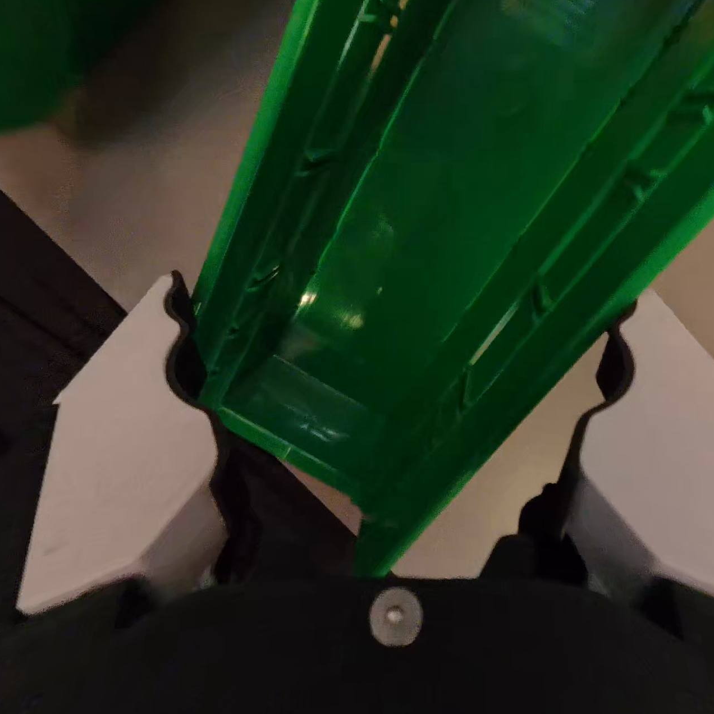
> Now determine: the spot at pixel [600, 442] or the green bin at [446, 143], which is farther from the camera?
the green bin at [446, 143]
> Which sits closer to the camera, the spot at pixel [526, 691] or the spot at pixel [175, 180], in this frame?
the spot at pixel [526, 691]
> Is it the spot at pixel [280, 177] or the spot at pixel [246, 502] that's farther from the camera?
the spot at pixel [246, 502]
